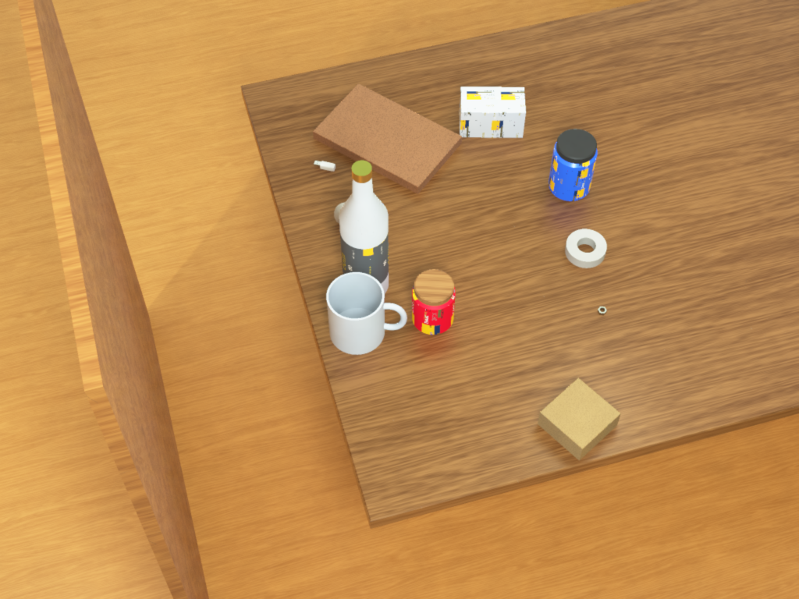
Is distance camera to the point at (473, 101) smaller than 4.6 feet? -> No.
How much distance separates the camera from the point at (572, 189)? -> 7.0 feet.
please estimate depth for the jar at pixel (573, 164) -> 6.9 feet.
